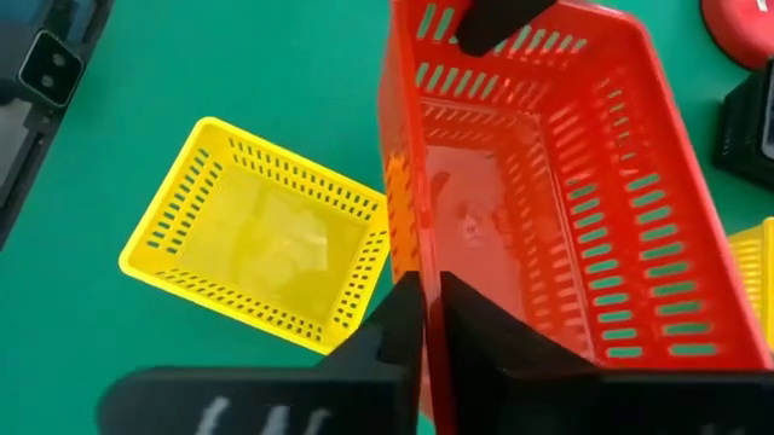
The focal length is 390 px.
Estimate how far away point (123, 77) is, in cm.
30.9
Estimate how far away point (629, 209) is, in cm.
15.7
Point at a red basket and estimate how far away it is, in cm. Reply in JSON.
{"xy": [549, 199], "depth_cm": 18.4}
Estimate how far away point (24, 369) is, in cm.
27.1
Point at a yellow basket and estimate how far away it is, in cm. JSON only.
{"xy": [259, 241], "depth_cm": 30.9}
